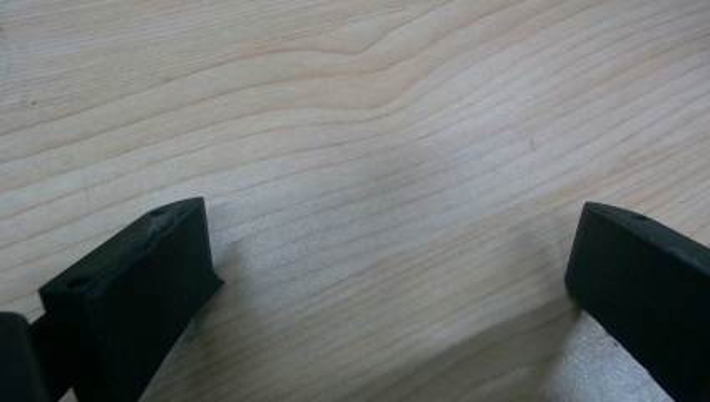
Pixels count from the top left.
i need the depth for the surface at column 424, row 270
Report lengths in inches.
about 3.8 inches
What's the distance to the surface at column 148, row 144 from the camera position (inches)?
about 4.4 inches
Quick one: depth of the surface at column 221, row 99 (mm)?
about 121 millimeters
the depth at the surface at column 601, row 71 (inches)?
about 5.0 inches
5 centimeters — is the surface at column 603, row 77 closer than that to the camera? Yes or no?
no
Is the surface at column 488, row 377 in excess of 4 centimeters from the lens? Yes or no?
yes
